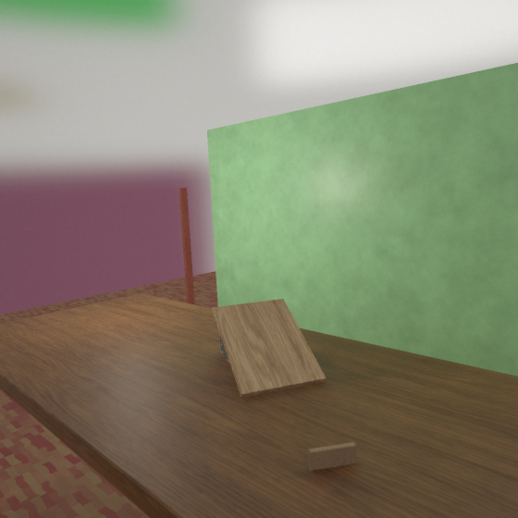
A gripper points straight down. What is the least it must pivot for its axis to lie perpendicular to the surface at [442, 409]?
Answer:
0°
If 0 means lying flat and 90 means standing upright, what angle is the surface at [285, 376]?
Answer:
28°
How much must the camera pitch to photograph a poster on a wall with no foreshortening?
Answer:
8°
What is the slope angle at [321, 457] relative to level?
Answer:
90°
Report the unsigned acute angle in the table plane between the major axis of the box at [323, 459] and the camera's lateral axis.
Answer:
11°
